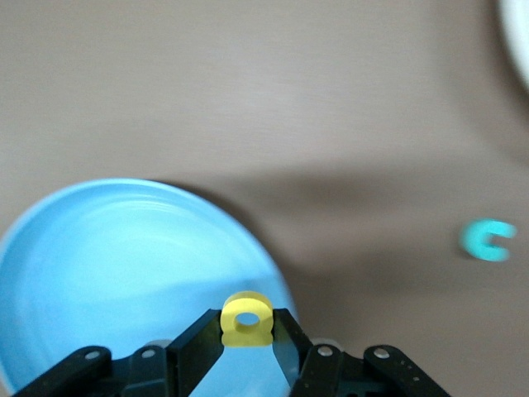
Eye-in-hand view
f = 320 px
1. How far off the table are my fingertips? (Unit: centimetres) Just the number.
4.7
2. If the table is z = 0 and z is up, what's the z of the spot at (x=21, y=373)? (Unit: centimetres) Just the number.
2.0
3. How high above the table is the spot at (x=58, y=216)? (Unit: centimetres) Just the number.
1.6
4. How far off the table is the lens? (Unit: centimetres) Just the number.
19.7
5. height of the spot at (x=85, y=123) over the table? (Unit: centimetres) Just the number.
0.0
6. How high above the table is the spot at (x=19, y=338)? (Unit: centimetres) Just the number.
1.6
